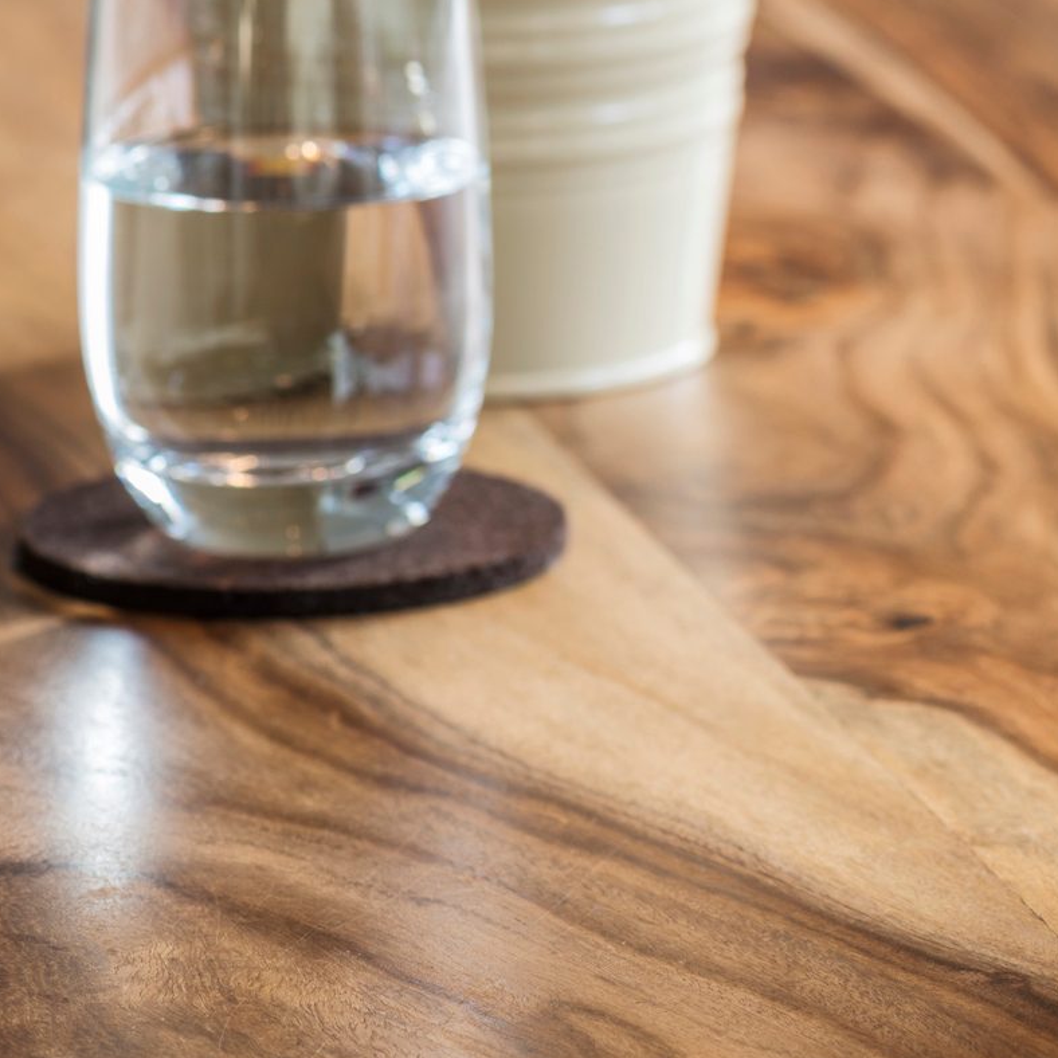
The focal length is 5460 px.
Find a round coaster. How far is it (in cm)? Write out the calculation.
Position in the image: (219, 586)
Opposite edges: (14, 563), (565, 545)
Apparent size = √((565 − 14)² + (563 − 545)²) = 551 px
True size ≈ 10.0 cm
Depth = focal length × true size ÷ apparent size = 5460 × 10.0 ÷ 551 = 99.1 cm
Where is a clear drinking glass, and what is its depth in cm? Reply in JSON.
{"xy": [281, 161], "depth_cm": 97.6}
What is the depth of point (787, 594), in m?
0.992
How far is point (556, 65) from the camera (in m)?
1.082
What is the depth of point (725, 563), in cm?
100.8
